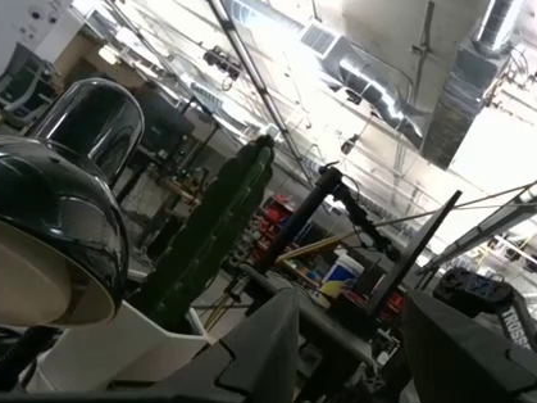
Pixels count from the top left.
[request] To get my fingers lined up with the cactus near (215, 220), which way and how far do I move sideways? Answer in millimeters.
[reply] left 118 mm
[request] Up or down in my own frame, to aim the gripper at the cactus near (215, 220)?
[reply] down
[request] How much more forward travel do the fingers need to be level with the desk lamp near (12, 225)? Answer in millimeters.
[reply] around 70 mm
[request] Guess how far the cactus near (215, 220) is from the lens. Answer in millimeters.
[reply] around 449 mm
